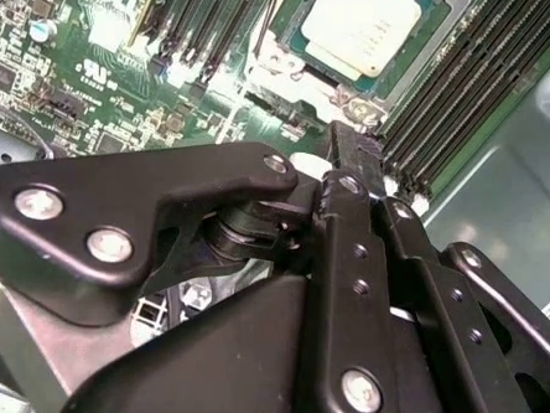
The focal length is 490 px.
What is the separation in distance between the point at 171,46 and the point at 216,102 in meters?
0.035

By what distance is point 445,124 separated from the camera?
236 millimetres

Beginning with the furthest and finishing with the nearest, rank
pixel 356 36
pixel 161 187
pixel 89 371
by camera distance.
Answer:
pixel 356 36 > pixel 161 187 > pixel 89 371

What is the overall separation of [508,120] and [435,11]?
0.067 meters

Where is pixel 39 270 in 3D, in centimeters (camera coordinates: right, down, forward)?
(-3.1, 0.8, 6.7)

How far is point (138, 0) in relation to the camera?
217 mm

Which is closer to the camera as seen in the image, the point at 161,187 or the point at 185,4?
the point at 161,187

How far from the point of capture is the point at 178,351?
66 mm

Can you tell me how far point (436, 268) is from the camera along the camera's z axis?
10.1cm

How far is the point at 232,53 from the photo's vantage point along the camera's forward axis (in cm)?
22.7

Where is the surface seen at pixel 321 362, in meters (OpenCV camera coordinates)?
(0.006, 0.021, 0.066)

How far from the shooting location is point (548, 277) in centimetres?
17.3

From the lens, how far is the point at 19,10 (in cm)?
22.3

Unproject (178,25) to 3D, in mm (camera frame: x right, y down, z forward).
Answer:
(-43, -81, 218)

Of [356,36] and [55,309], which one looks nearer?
[55,309]

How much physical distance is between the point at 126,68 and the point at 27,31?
4.6 cm

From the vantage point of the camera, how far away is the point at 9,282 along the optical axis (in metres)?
0.069

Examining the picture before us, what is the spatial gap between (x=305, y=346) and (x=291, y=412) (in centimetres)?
1.0

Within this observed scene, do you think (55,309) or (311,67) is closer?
(55,309)

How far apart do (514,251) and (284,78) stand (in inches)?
4.94

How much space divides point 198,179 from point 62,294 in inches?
1.38

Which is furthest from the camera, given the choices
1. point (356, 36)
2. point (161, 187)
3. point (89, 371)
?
point (356, 36)

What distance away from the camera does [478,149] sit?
24.5cm
